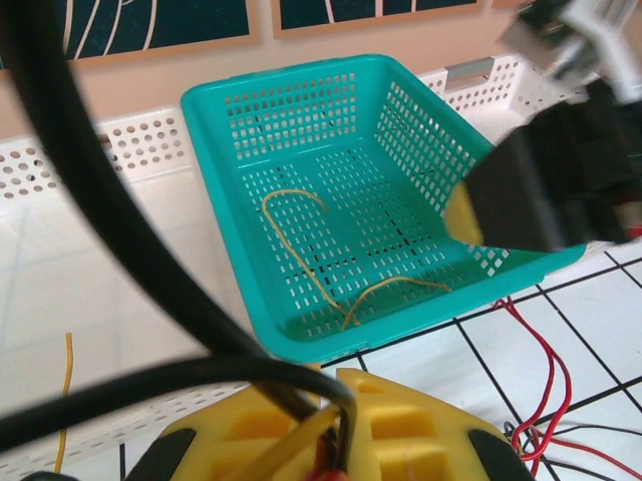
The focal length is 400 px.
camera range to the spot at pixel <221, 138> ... 0.470 m
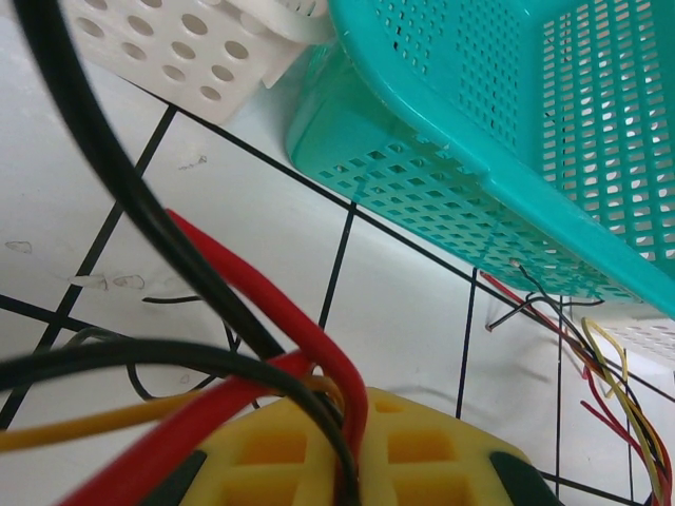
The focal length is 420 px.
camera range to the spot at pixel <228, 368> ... 0.051 m
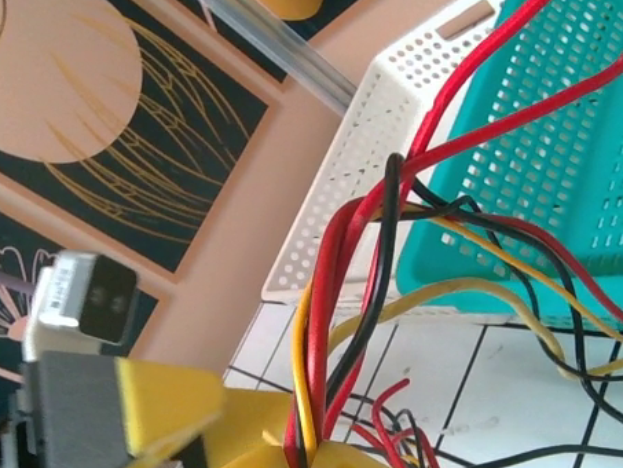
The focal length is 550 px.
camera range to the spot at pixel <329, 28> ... 0.829 m
